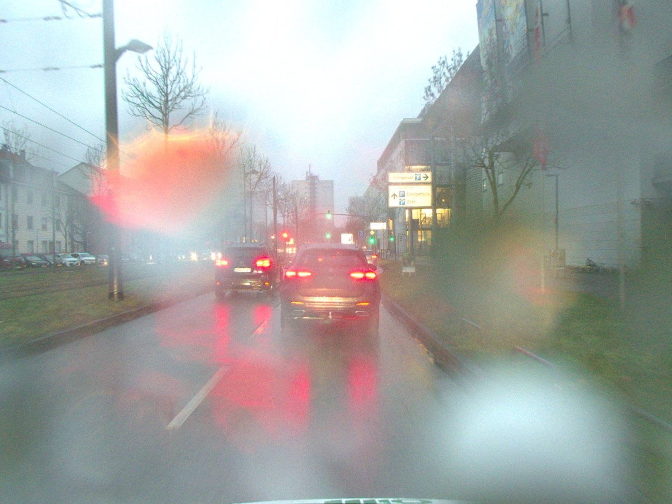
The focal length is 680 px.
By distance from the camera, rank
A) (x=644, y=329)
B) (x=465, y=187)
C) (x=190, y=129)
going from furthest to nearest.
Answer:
(x=465, y=187) → (x=190, y=129) → (x=644, y=329)

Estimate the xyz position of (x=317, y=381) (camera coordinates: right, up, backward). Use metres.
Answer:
(-0.32, -2.12, -11.67)

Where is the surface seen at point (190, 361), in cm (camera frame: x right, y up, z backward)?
(-196, -141, -913)

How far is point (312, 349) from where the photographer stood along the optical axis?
11750 millimetres

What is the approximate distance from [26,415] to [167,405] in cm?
129

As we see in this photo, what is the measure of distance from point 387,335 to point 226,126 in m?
27.3

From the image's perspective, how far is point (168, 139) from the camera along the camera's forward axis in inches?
943

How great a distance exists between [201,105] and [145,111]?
7.27 ft

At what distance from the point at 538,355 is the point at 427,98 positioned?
15032 mm

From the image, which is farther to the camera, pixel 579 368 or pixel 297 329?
pixel 297 329

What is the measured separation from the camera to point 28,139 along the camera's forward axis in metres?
37.1

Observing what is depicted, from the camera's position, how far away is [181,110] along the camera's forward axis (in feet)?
78.2

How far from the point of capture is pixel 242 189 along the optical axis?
162 feet

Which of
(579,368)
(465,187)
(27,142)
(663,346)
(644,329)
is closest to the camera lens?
(579,368)

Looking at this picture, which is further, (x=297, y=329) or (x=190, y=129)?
(x=190, y=129)

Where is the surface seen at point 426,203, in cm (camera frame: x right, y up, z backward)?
(418, 215, -3120)

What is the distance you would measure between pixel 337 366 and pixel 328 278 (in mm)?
1459

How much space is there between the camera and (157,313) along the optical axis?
1621 cm

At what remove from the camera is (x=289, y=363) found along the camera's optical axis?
11.7 metres

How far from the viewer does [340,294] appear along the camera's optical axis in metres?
11.8

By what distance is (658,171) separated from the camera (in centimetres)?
3156

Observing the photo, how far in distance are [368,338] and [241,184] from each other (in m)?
39.0
